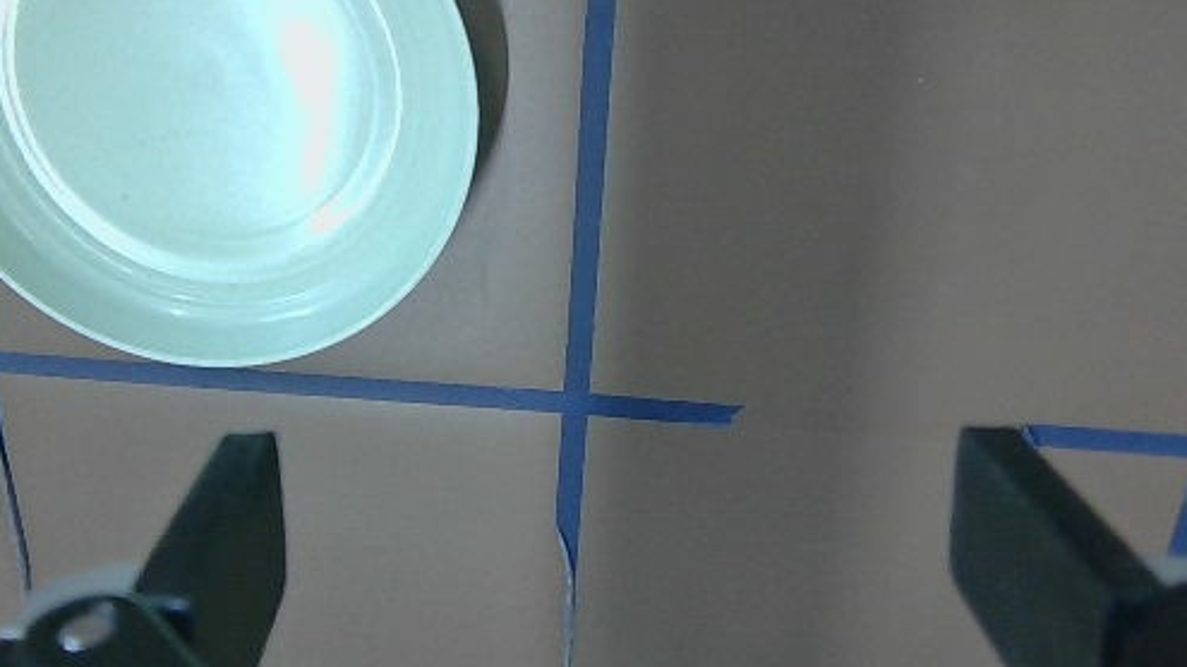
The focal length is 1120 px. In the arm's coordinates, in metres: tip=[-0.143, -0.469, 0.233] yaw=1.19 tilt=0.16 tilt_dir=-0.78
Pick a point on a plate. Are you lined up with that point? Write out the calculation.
Plate: pixel (183, 65)
Where the gripper would land: (626, 56)
Offset right in the picture ≈ -0.153 m
Offset up in the picture ≈ -0.002 m
Picture right, in the arm's axes = (cos(yaw), sin(yaw)) = (cos(1.19), sin(1.19)) = (0.372, 0.928)
Picture up, in the arm's axes = (-sin(yaw), cos(yaw)) = (-0.928, 0.372)
Move = offset right * picture right + offset up * picture up = -0.153 * (0.372, 0.928) + (-0.002) * (-0.928, 0.372) = (-0.055, -0.143) m
New position = tip + move = (-0.143, -0.469) + (-0.055, -0.143) = (-0.198, -0.612) m
Distance to move = sqrt((-0.055)^2 + (-0.143)^2) = 0.153 m
Lined up (within 0.02 m)? 0.153 >= 0.02, so no
